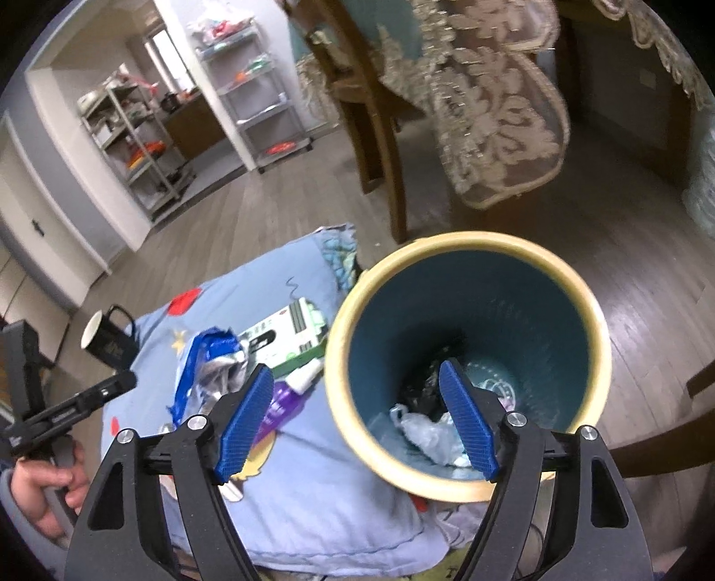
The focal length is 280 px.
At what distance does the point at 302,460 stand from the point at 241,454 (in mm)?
178

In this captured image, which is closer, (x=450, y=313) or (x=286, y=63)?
(x=450, y=313)

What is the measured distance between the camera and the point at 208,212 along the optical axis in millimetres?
1348

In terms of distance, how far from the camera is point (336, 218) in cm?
86.0

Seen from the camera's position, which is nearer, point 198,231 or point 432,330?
point 432,330

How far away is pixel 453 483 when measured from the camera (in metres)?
0.150

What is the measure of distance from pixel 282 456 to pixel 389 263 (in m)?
0.226

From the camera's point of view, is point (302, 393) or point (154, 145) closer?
point (302, 393)

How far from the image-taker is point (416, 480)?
15.9cm

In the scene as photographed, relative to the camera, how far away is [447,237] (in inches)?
11.29

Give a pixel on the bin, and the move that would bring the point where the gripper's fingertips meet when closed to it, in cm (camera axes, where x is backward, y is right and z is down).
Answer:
(465, 485), offset (-1.7, 7.3, 9.5)

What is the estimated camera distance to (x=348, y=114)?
0.690m

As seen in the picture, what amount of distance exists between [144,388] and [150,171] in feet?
8.636

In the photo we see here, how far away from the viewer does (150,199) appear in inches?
73.27

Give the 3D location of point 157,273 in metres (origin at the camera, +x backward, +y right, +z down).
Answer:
(-1.152, -1.044, -0.112)

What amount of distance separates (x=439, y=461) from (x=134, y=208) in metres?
2.540

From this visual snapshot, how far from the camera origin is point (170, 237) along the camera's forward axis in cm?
139.7

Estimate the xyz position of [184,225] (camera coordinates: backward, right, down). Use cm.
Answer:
(-140.9, -106.9, -43.1)
